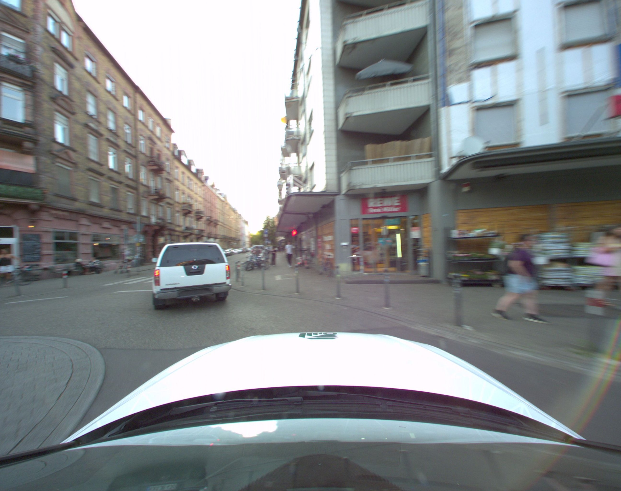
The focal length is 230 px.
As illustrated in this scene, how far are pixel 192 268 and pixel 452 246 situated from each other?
7586 millimetres

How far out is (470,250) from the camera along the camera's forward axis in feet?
24.5

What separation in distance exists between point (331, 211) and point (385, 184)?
9.03 feet

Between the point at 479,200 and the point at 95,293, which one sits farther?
the point at 95,293

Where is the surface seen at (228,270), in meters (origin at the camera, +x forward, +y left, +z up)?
(6.19, 2.30, -0.70)

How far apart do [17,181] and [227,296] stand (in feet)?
52.1

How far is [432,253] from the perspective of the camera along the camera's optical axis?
324 inches

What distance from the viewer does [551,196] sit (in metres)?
7.16

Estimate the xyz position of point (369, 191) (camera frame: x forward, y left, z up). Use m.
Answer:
(9.46, -2.22, 2.11)

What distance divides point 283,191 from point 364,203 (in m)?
5.18

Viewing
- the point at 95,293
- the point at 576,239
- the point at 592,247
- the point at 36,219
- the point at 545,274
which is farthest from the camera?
the point at 36,219

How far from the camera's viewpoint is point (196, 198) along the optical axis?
44.4 m

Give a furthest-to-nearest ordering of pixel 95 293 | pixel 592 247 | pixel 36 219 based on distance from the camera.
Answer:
pixel 36 219 → pixel 95 293 → pixel 592 247

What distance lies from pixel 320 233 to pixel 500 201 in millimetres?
7782

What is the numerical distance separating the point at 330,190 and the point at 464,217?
4.99m

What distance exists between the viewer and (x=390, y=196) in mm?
9291

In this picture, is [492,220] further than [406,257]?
No

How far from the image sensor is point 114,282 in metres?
12.9

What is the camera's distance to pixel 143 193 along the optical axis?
25317 mm

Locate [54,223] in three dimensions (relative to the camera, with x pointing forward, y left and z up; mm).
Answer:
(14813, 16629, 1273)

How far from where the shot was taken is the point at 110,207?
2031 cm

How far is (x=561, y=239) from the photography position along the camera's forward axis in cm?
706

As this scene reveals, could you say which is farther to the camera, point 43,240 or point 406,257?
point 43,240
